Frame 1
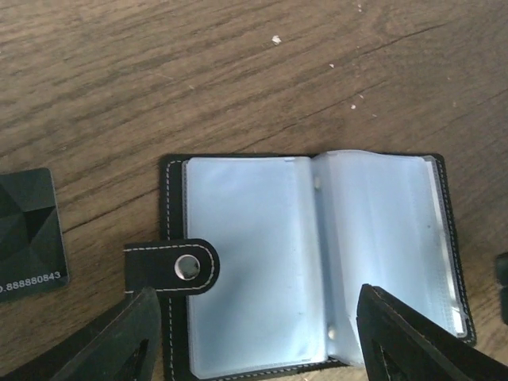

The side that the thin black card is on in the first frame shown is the left.
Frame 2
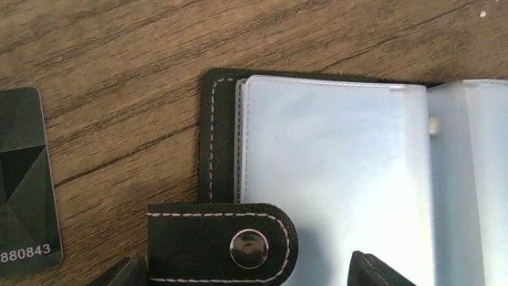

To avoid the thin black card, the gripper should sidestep right.
